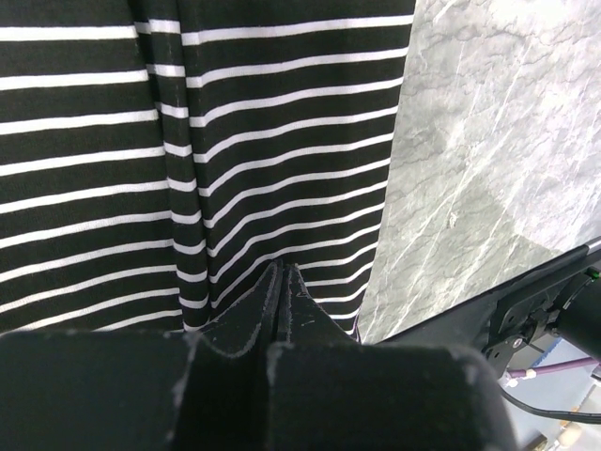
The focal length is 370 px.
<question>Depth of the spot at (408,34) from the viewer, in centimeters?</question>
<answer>12.2 cm</answer>
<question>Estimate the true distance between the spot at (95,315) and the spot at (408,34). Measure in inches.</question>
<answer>5.5 in</answer>
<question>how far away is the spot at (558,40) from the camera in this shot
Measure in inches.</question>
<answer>6.9 in</answer>
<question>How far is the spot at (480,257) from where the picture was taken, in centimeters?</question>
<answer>23.3 cm</answer>
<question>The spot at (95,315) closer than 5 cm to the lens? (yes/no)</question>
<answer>no</answer>
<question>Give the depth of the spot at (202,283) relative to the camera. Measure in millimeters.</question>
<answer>124 mm</answer>
